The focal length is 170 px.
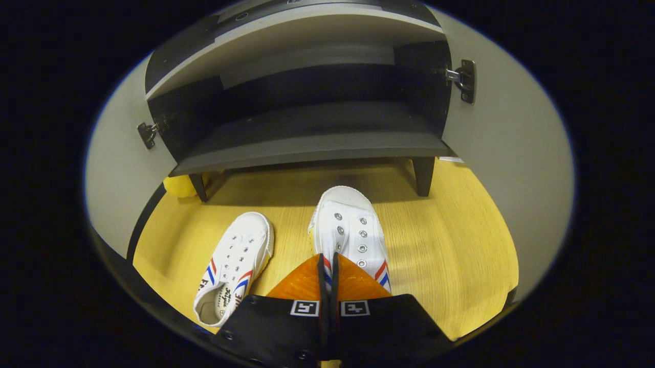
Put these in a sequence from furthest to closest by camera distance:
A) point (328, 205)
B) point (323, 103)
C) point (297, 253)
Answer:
point (323, 103) → point (297, 253) → point (328, 205)

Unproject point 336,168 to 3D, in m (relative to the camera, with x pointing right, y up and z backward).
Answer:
(0.016, 0.044, -0.330)

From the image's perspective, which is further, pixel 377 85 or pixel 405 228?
pixel 377 85

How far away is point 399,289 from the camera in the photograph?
15.3cm

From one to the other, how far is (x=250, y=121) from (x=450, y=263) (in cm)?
47.8

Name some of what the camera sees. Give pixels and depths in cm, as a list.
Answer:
- tabletop [460, 245]: 17.6 cm

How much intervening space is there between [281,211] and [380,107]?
300mm

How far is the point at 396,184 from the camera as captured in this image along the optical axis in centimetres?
28.4

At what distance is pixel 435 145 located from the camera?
0.535ft

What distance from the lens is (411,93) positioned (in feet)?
0.833

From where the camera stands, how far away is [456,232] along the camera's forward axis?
7.64 inches

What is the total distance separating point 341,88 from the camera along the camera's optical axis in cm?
36.3

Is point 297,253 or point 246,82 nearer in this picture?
point 297,253

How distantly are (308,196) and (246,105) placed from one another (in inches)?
15.17

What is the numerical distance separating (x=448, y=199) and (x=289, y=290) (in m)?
0.296

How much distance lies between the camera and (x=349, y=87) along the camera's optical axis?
1.173ft

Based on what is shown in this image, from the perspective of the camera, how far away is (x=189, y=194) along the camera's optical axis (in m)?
0.288

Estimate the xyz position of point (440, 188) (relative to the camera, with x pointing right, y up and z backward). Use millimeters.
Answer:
(214, -2, -264)
